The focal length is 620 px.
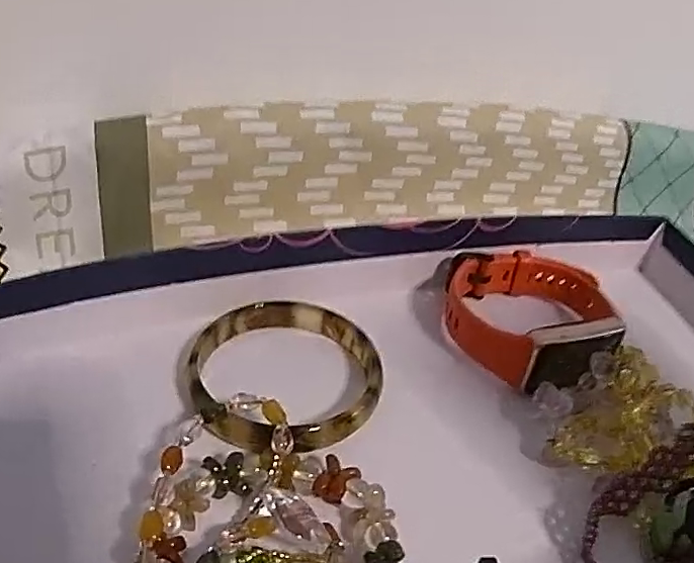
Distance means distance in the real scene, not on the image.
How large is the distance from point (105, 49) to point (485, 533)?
0.799 feet

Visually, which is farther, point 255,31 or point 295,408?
point 255,31

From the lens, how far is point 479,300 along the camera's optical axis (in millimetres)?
243

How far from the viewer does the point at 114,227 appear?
0.870 feet

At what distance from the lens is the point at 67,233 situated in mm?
258

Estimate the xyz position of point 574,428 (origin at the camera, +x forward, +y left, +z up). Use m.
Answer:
(0.180, -0.071, -0.044)

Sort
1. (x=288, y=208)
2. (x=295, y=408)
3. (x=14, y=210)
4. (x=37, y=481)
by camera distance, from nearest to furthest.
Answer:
(x=37, y=481), (x=295, y=408), (x=14, y=210), (x=288, y=208)

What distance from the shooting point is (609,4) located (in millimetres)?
315

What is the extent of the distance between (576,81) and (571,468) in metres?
0.250

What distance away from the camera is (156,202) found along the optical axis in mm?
269

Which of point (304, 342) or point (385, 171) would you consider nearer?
point (304, 342)

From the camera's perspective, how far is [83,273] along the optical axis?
192 mm

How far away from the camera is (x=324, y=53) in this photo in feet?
0.937

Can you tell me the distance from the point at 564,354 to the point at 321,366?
8.0cm

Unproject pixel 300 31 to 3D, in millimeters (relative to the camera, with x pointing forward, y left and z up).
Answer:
(276, 22, 119)

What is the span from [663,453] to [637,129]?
0.256 m

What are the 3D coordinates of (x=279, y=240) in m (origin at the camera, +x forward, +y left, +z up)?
(0.213, 0.023, 0.015)

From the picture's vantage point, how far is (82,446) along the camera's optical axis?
0.166 meters

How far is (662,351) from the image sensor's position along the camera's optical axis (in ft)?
0.771

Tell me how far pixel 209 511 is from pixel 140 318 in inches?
3.01

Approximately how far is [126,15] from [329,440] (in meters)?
0.201

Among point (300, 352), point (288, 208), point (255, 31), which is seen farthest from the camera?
point (288, 208)
